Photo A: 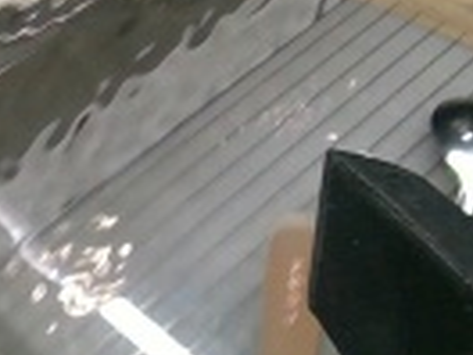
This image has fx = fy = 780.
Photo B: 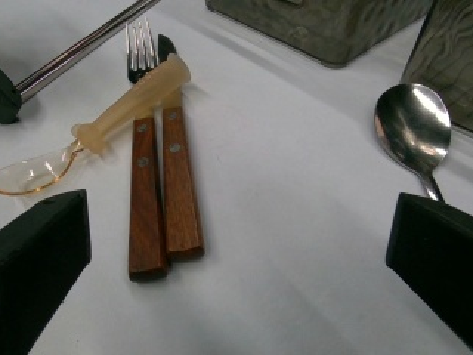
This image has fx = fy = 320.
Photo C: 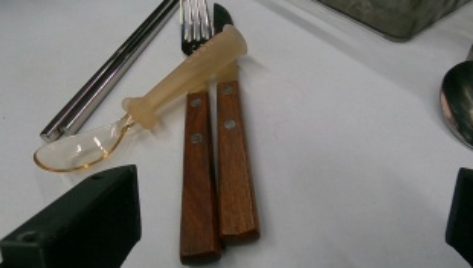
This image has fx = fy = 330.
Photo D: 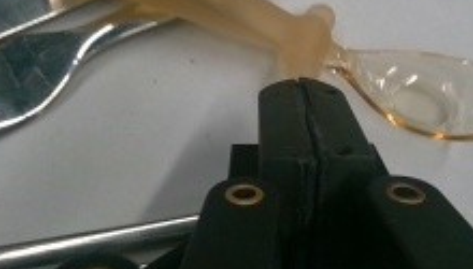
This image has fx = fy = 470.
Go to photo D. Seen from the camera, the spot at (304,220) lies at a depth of 8 cm.
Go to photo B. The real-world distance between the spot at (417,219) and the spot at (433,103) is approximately 11 cm.
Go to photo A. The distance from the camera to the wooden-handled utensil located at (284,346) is 23 cm.
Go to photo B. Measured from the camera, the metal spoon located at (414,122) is 17 cm away.
